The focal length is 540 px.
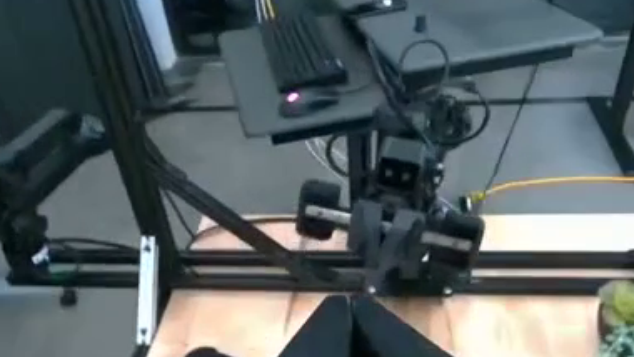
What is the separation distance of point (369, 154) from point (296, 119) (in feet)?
1.843

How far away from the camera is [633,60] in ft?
8.932

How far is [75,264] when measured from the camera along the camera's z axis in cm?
89.7

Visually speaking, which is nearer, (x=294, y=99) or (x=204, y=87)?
(x=294, y=99)

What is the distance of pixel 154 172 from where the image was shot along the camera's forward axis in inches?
28.43

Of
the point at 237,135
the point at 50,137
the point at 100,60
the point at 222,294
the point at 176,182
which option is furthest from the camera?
the point at 237,135

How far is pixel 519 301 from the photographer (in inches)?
30.34

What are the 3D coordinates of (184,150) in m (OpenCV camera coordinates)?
(-0.742, -0.150, 3.025)

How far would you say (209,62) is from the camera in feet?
13.542

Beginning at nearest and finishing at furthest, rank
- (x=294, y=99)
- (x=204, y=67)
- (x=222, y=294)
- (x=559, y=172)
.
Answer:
(x=222, y=294), (x=294, y=99), (x=559, y=172), (x=204, y=67)

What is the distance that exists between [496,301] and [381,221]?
12.82 inches

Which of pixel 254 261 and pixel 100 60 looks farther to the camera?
pixel 254 261

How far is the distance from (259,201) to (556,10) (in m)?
1.552

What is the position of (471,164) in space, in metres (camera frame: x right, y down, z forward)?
(0.770, -0.066, 2.748)

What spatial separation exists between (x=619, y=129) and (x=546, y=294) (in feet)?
7.942

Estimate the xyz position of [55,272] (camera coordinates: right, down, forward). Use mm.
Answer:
(-434, 156, 873)

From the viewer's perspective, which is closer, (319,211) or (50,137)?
(319,211)

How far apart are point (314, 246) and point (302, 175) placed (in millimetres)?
1816

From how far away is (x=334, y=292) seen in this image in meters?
0.813

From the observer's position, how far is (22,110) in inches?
123.25

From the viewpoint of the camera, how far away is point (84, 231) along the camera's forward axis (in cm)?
237.8

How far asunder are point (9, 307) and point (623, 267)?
2.093m

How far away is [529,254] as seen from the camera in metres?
0.830
